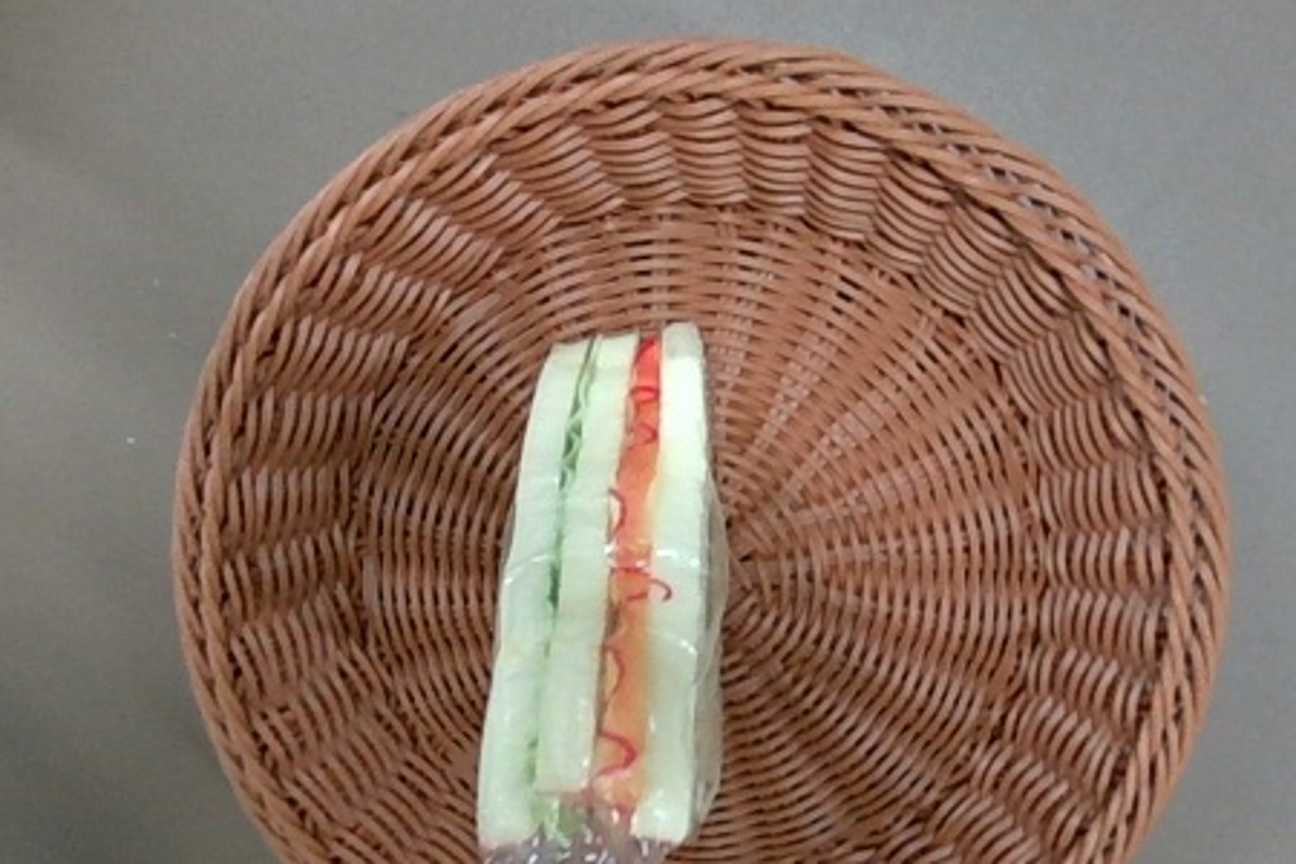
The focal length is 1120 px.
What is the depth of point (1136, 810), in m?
0.308
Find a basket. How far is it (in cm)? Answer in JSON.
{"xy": [969, 476], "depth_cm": 33.6}
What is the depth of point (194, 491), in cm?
31.6
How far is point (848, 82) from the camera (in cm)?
27.8
